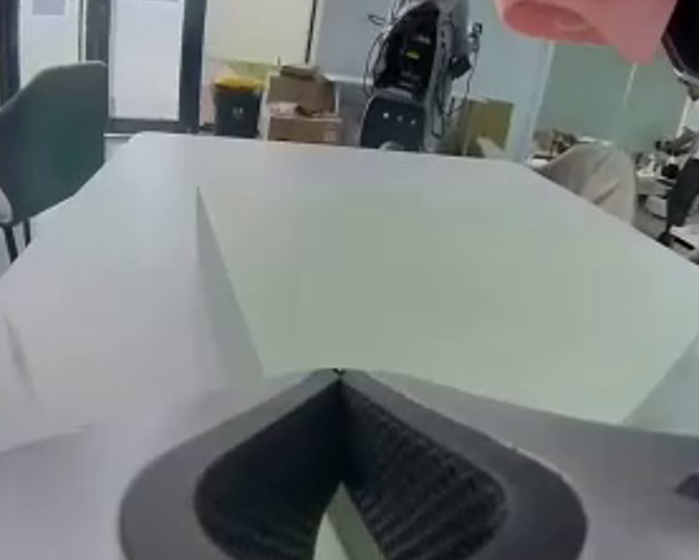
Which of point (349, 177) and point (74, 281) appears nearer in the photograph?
point (74, 281)

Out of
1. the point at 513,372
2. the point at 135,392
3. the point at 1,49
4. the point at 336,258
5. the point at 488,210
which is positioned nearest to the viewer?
the point at 135,392

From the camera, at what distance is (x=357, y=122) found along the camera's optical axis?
2.560m

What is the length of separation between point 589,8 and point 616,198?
1188 mm

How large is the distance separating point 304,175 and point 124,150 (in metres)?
0.245

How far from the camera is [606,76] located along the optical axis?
354.8 cm

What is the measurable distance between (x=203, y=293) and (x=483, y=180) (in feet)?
1.556

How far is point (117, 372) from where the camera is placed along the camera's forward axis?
0.588 feet

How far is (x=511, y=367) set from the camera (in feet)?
0.762

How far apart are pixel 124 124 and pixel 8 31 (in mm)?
1264

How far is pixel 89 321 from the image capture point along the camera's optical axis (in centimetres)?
20.1

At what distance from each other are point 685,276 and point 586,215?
0.539 ft

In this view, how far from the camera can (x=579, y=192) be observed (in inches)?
46.18

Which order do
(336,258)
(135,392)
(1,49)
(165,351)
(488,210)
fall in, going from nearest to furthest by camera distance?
1. (135,392)
2. (165,351)
3. (336,258)
4. (488,210)
5. (1,49)

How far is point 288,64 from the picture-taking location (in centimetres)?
247.3

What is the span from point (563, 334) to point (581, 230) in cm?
25.2

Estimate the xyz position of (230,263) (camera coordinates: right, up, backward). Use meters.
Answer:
(-0.088, 0.010, -0.279)

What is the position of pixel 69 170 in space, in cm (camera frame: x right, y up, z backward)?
(-78.7, 27.2, -89.1)

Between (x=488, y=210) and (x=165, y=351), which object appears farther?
(x=488, y=210)

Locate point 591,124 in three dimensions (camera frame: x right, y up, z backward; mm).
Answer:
(2920, 1710, -3862)

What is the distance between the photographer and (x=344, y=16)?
8.236ft

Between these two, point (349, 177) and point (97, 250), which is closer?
point (97, 250)

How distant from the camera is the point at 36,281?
0.213 metres
